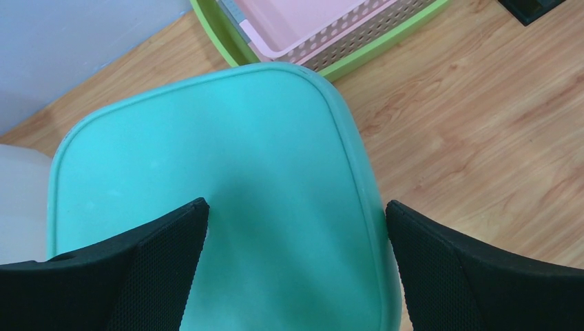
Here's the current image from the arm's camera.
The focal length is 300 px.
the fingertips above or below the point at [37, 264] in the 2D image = above
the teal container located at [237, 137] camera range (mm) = 153
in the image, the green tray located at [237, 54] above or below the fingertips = above
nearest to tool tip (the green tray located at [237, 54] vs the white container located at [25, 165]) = green tray
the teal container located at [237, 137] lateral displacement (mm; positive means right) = -30
